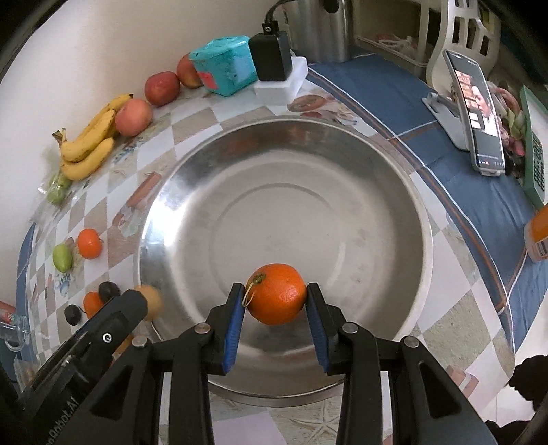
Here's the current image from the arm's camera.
| depth to the spot at 239,242 | 17.6 centimeters |
| depth to the spot at 348,335 | 7.3 centimeters |
| depth to the spot at 332,251 | 15.9 centimeters |
| depth to the spot at 409,353 | 5.8 centimeters |
| depth to the spot at 370,177 | 15.9 centimeters |
| depth to the spot at 439,222 | 14.5 centimeters |
